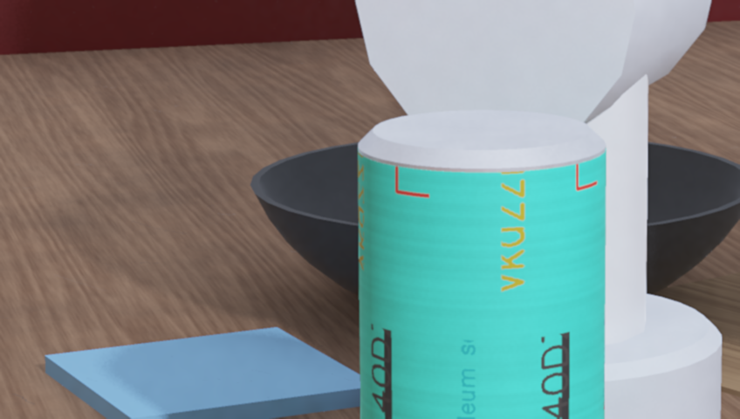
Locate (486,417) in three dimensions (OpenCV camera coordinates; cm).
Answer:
(3.0, 5.4, 76.5)

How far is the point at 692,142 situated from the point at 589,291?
0.643 meters

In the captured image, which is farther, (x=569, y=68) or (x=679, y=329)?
(x=679, y=329)

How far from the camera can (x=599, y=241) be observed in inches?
30.52

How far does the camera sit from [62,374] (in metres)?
0.992

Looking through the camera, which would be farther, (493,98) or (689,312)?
(689,312)

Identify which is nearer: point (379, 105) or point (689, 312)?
point (689, 312)

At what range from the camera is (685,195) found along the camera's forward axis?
1128 mm

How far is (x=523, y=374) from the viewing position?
0.764 m

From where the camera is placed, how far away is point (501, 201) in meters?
0.753

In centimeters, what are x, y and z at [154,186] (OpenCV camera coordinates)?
(-9.7, -1.0, 131.8)

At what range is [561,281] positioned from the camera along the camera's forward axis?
76.4cm

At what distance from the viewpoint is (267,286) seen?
3.705ft

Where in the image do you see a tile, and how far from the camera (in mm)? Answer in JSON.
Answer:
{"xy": [208, 378], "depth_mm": 977}

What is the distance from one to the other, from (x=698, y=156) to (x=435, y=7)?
285 millimetres

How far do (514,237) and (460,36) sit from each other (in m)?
0.129

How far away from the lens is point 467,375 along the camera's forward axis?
2.502 feet

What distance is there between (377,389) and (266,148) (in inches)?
24.76
